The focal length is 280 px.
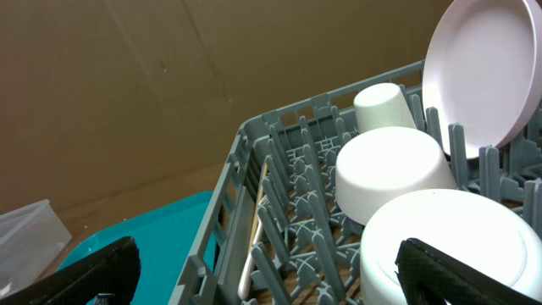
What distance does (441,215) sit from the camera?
0.182 meters

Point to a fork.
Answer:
[248, 265]

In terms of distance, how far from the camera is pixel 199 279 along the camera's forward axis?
0.778ft

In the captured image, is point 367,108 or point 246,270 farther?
point 367,108

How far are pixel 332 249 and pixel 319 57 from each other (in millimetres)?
399

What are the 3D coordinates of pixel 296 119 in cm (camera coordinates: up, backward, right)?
(5.9, -52.0, 5.4)

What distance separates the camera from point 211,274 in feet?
0.812

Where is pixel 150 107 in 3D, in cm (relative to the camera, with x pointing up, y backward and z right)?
(10.0, -62.3, -26.9)

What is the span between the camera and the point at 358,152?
0.946ft

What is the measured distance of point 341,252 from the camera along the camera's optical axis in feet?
0.951

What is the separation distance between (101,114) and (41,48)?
17.2 cm

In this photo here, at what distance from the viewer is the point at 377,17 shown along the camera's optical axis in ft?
1.699

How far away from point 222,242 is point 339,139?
30.1cm

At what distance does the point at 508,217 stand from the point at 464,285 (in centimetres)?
13.8

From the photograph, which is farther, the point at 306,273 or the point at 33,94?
the point at 33,94

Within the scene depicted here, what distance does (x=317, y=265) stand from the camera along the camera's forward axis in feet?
0.921

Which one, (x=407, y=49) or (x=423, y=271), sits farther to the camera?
(x=407, y=49)

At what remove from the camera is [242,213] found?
1.169 feet
